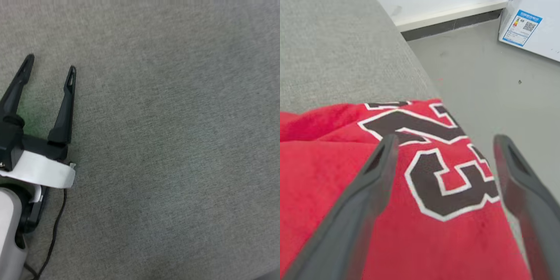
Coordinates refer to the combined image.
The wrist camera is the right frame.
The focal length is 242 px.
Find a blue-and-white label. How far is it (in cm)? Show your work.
Pixel: (521, 28)
Opposite edges: (509, 43), (531, 14)
Apparent size = sqrt((531 - 509)^2 + (43 - 14)^2) = 36 px
Physical size ≈ 11.8 cm
Depth = focal length * physical size / apparent size = 242 * 11.8 / 36 = 79.3 cm
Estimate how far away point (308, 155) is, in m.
0.129
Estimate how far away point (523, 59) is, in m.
0.872
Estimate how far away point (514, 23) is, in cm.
75.9
